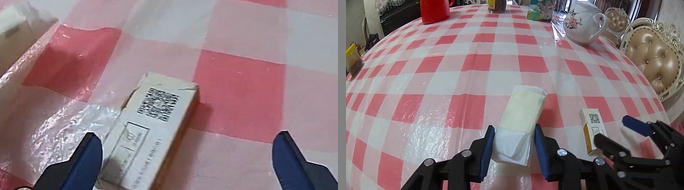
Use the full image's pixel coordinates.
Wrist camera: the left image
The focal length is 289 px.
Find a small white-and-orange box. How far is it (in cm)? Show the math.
Location: (150, 138)
Endpoints: (116, 119), (176, 146)
Size in pixels = sqrt((176 - 116)^2 + (146 - 119)^2) = 66 px
Actual size: about 3.2 cm
Depth = focal length * actual size / size in pixels = 289 * 3.2 / 66 = 14.0 cm
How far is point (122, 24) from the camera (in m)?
0.204
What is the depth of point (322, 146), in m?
0.144
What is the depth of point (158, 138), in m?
0.132
